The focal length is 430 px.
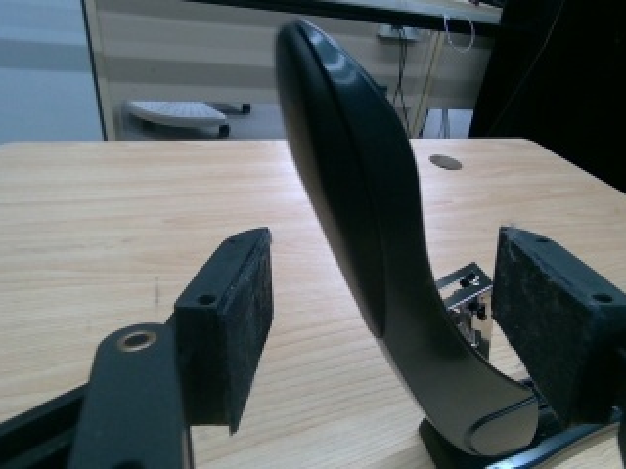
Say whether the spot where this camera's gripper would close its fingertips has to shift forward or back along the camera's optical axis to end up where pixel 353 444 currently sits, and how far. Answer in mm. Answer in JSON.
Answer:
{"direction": "forward", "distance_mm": 133}

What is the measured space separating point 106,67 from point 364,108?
1.526m

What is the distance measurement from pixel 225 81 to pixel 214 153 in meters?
1.133

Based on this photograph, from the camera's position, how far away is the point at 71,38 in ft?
4.024

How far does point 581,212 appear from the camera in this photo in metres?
0.537

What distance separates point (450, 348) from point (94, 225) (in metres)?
0.348

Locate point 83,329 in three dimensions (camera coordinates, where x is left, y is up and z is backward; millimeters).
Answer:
(153, -63, -293)

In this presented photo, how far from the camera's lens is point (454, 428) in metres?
0.164

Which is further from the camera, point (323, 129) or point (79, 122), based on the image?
point (79, 122)

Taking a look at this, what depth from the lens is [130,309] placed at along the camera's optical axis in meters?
0.312

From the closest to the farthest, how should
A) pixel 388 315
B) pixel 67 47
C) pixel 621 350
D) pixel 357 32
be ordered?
pixel 621 350 < pixel 388 315 < pixel 67 47 < pixel 357 32

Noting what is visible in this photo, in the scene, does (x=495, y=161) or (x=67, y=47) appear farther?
(x=67, y=47)

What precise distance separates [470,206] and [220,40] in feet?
4.073

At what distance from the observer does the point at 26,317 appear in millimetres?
295

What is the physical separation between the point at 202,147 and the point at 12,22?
0.999 meters

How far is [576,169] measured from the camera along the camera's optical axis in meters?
0.668

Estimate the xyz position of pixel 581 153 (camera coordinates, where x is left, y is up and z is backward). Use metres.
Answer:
(-0.938, 0.283, -1.412)

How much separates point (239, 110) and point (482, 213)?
2036 mm

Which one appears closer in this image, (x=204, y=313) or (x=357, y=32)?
(x=204, y=313)

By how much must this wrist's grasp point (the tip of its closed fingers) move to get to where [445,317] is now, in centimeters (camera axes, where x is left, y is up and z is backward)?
(-2.2, -1.7, -1.0)

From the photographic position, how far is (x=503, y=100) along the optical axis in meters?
1.494

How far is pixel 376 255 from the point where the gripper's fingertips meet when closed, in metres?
0.011

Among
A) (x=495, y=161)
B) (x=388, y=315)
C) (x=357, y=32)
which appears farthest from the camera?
(x=357, y=32)

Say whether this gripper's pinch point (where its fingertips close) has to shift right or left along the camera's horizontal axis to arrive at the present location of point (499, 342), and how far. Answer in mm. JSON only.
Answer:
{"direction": "right", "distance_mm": 130}

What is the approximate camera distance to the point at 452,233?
452mm

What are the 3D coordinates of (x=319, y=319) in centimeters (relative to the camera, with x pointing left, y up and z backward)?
(-0.6, -6.5, -32.6)

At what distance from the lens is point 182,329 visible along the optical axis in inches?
2.78
